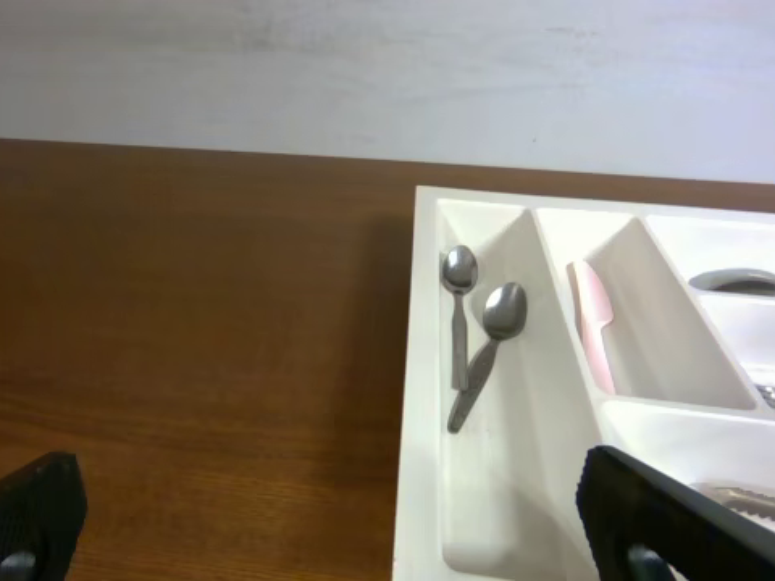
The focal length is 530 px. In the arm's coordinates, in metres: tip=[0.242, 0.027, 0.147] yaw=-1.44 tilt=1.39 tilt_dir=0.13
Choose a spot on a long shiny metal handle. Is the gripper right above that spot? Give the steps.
Long shiny metal handle: at (457, 299)
Spot straight below the gripper: below the picture
Gap right in the picture ≈ 0.096 m
Gap up in the picture ≈ 0.261 m
Picture right, in the arm's axes = (cos(yaw), sin(yaw)) = (cos(-1.44), sin(-1.44)) = (0.130, -0.991)
Picture up, in the arm's axes = (-sin(yaw), cos(yaw)) = (0.991, 0.130)
Move = gap right * picture right + gap up * picture up = 0.096 * (0.130, -0.991) + 0.261 * (0.991, 0.130) = (0.271, -0.061) m
New position = tip + move = (0.242, 0.027) + (0.271, -0.061) = (0.513, -0.034) m
Distance to move = sqrt(0.271^2 + (-0.061)^2) = 0.278 m
Lined up (within 0.02 m)? 0.278 >= 0.02, so no
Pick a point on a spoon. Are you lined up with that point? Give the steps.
Spoon: at (457, 263)
Spot straight below the gripper: below the picture
Gap right in the picture ≈ 0.097 m
Gap up in the picture ≈ 0.284 m
Picture right, in the arm's axes = (cos(yaw), sin(yaw)) = (cos(-1.44), sin(-1.44)) = (0.130, -0.991)
Picture up, in the arm's axes = (-sin(yaw), cos(yaw)) = (0.991, 0.130)
Move = gap right * picture right + gap up * picture up = 0.097 * (0.130, -0.991) + 0.284 * (0.991, 0.130) = (0.294, -0.059) m
New position = tip + move = (0.242, 0.027) + (0.294, -0.059) = (0.536, -0.032) m
Distance to move = sqrt(0.294^2 + (-0.059)^2) = 0.300 m
Lined up (within 0.02 m)? 0.300 >= 0.02, so no
